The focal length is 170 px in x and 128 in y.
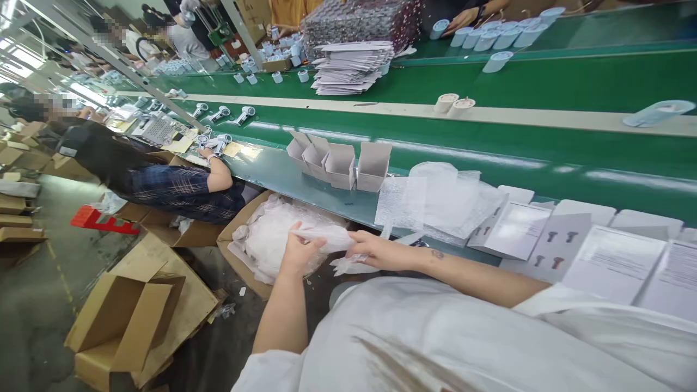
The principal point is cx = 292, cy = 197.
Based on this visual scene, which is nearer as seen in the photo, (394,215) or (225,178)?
(394,215)

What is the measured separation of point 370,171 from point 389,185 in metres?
0.168

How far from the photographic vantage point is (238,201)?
105.2 centimetres

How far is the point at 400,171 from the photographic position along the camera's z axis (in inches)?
23.75

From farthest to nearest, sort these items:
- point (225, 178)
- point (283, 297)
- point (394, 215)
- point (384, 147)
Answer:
point (225, 178) > point (394, 215) > point (384, 147) > point (283, 297)

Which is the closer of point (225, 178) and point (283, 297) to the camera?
point (283, 297)

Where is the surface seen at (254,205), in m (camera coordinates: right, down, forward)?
(-0.198, 0.057, 0.884)

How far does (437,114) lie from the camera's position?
641 mm

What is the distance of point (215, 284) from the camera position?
1457 millimetres

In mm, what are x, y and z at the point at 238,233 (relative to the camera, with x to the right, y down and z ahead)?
(-283, 250, 896)

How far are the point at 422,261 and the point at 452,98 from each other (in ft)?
2.469

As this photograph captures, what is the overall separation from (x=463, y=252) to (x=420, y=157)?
411 millimetres

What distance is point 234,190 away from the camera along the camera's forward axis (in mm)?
1024

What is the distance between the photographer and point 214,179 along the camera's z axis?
764 millimetres

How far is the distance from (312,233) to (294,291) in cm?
14.8

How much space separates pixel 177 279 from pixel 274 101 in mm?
1815

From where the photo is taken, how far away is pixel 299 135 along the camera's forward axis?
0.567 meters

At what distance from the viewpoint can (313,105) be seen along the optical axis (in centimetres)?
88.2

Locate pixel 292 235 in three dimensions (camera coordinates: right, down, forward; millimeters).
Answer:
(1, 116, 391)

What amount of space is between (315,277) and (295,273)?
106.5 centimetres

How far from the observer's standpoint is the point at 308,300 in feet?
4.190

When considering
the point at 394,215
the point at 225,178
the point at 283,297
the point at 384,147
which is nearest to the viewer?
the point at 283,297
